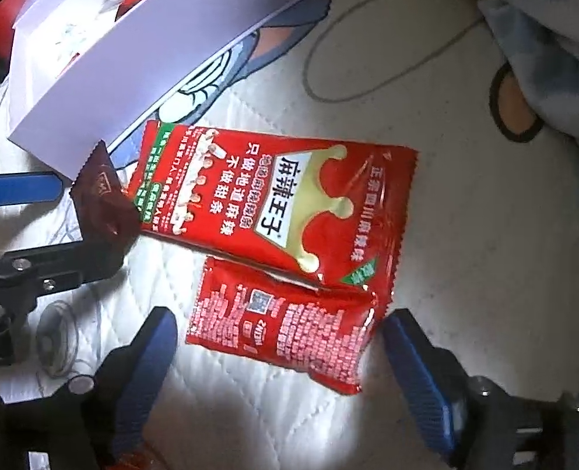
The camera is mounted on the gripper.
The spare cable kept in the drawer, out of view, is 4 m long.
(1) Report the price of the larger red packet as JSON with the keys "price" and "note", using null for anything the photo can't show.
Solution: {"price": null, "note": "The photo can't show what the packet cost."}
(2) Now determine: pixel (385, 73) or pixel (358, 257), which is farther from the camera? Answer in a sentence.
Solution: Of the pair pixel (385, 73) and pixel (358, 257), the one farther out is pixel (385, 73).
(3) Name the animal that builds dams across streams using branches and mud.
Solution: The beaver
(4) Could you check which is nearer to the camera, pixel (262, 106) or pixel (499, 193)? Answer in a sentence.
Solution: Between pixel (262, 106) and pixel (499, 193), the lens is nearest to pixel (499, 193).
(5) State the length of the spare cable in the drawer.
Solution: 4 m
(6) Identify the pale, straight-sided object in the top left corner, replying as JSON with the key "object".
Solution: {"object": "box"}
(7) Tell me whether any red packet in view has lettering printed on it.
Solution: Yes, there is lettering printed on a red packet.
